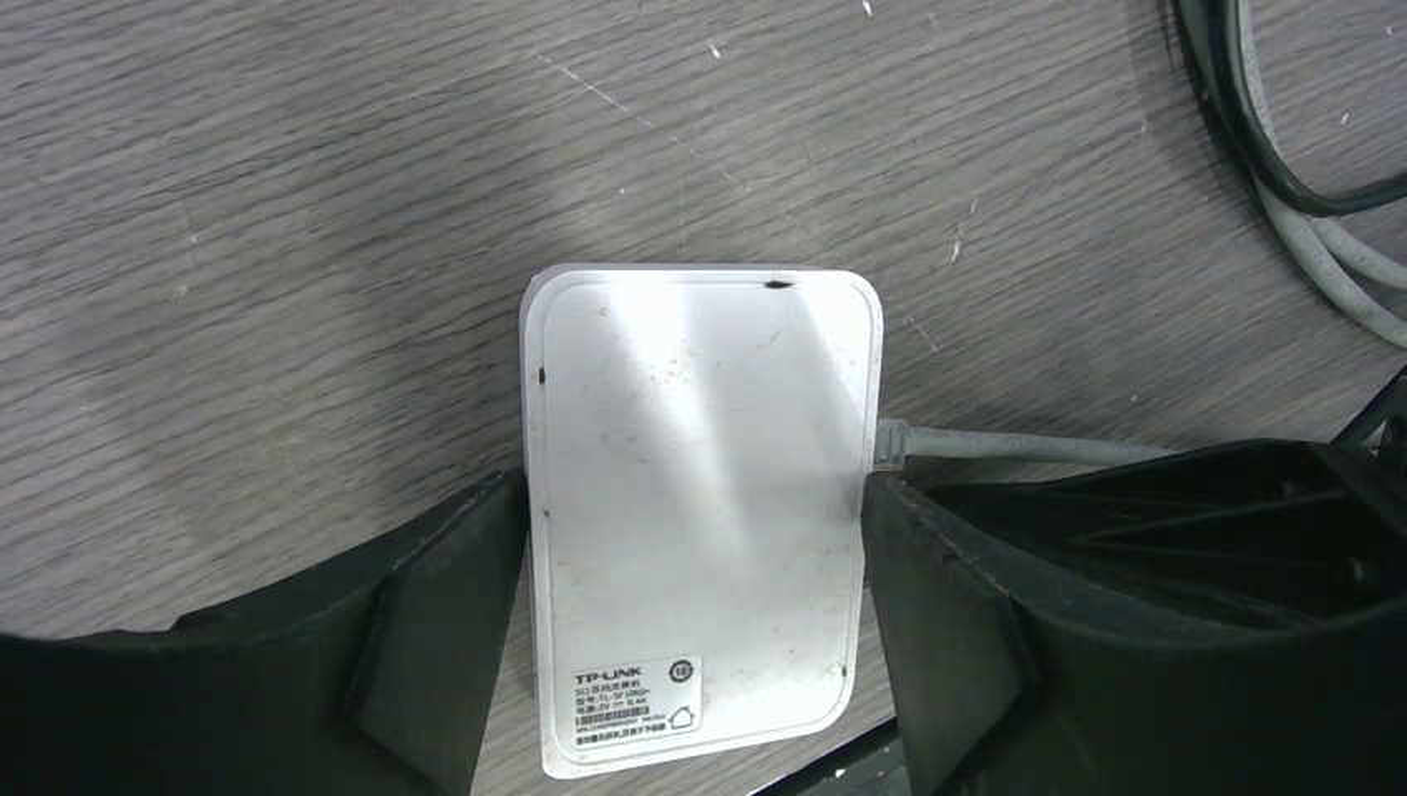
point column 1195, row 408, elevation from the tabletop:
0 inches
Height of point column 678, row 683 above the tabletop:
1 inch
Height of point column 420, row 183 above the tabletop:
0 inches
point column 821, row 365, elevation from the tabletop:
1 inch
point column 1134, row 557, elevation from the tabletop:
2 inches
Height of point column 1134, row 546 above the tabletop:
2 inches
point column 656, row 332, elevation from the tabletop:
1 inch
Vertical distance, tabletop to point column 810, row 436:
1 inch
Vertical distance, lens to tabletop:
6 inches
